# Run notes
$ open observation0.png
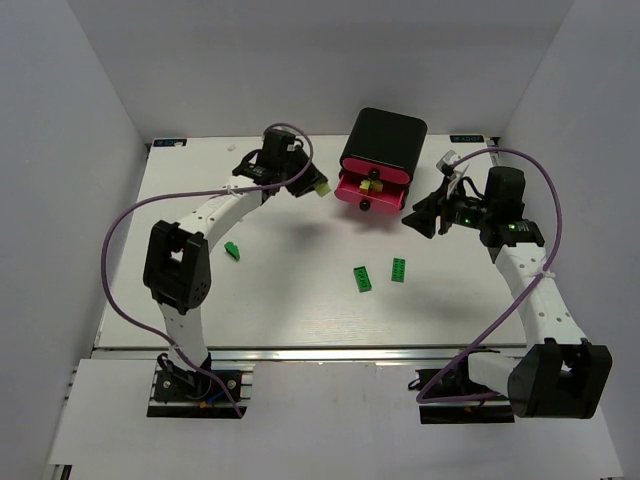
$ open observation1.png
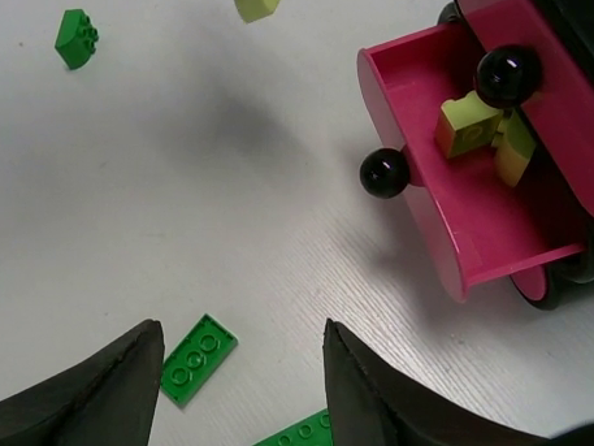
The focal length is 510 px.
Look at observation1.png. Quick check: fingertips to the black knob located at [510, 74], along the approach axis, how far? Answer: Roughly 15.0 cm.
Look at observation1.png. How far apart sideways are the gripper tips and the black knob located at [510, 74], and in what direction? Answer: Right 12.5 cm.
